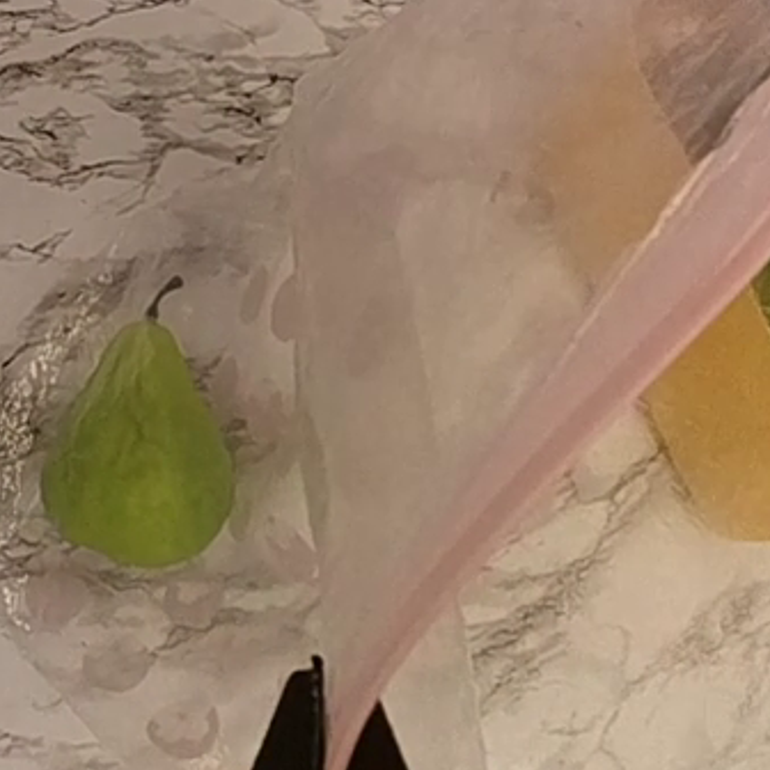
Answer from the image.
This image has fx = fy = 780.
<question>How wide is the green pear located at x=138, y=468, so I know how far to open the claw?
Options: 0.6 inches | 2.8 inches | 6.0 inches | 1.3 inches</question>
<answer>2.8 inches</answer>
